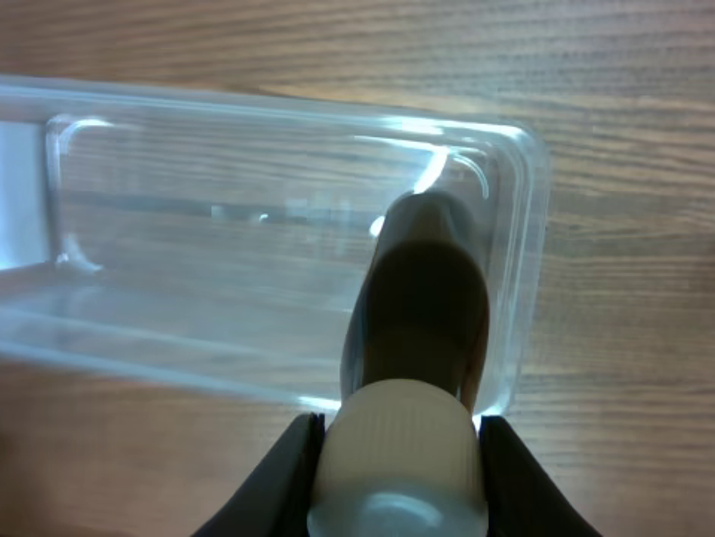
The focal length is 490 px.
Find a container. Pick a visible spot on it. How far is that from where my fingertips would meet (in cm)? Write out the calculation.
Where the fingertips would meet: pixel (396, 444), depth ≈ 9.5 cm
Container: pixel (155, 217), depth ≈ 32.3 cm
Ahead = object depth - fingertip depth = 32.3 - 9.5 = 22.8 cm
Right of the fingertips ≈ -16.2 cm
Down from the fingertips ≈ -6.8 cm
Total distance = sqrt(ahead^2 + right^2 + down^2) = sqrt(22.8^2 + (-16.2)^2 + (-6.8)^2) = 28.8 cm
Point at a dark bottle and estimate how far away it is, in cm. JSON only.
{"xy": [417, 337], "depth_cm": 10.3}
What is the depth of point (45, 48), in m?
0.309
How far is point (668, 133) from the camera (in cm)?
26.8
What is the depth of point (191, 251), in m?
0.325
